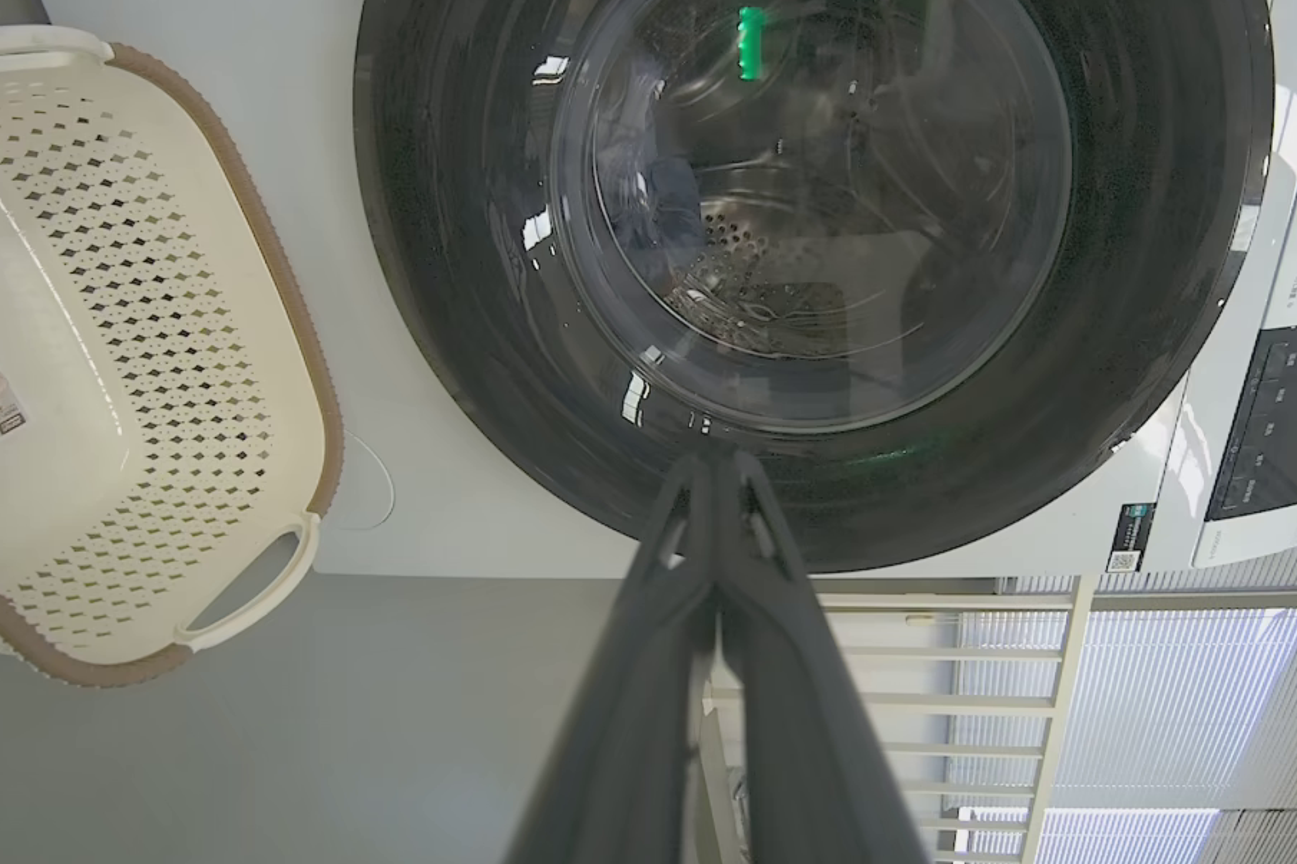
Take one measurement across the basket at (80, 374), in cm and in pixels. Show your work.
Actual span: about 29.1 cm
Endpoints: (80, 33), (80, 684)
Apparent span = 684 - 33 = 651 px
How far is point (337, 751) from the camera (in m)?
0.652
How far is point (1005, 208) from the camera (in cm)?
39.9
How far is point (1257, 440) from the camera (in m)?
0.428
